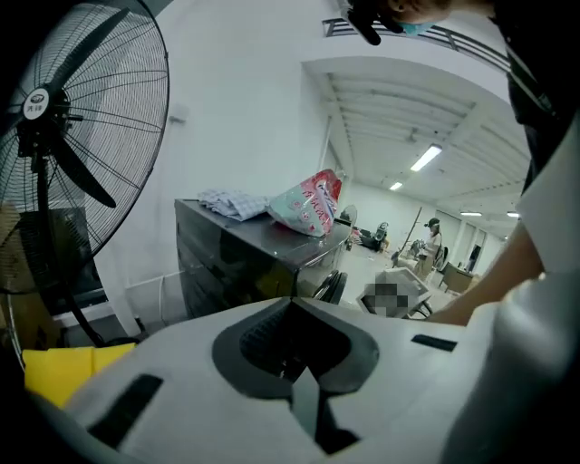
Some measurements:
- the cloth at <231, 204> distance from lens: 32.4 cm
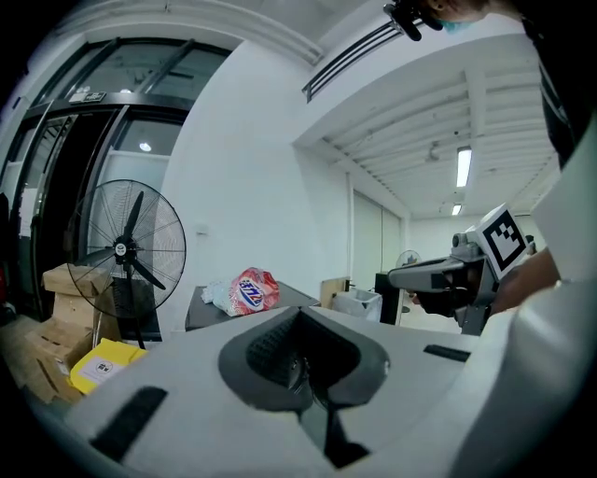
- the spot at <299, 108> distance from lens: 139.8 cm
